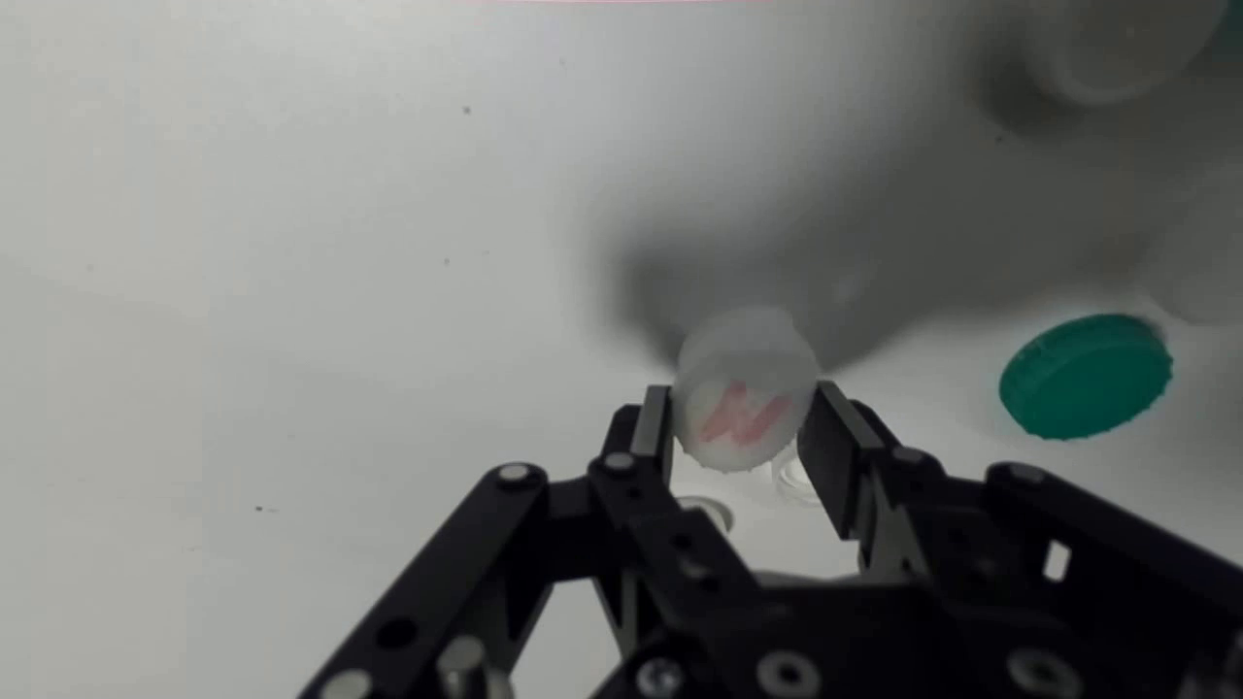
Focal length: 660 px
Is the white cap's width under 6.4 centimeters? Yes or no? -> yes
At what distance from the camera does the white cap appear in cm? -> roughly 15.6 centimeters
